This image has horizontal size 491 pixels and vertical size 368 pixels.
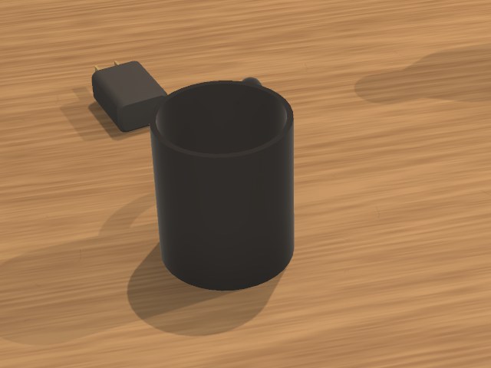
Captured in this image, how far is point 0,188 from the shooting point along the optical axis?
2.117 feet

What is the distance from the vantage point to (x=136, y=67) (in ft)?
2.313

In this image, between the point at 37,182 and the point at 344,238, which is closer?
the point at 344,238

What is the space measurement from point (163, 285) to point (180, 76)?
200 mm

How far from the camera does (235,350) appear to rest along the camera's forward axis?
537 millimetres

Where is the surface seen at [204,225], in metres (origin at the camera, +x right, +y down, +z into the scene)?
(-0.019, 0.019, 0.550)

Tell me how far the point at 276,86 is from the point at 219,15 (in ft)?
0.331

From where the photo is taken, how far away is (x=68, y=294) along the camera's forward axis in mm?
572

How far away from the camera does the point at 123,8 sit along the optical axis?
81.4 cm

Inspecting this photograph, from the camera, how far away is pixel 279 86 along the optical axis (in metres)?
0.725

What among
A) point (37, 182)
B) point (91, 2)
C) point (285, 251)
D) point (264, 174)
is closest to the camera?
point (264, 174)

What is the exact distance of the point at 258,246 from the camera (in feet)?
1.838

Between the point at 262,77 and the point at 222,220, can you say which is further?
the point at 262,77

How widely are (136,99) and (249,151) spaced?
0.165 meters

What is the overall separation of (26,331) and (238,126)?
0.470 feet

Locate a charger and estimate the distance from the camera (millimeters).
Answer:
(126, 94), 680 millimeters

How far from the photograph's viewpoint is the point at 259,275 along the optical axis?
0.571 metres

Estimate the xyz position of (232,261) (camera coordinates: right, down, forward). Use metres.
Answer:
(-0.006, 0.036, 0.560)
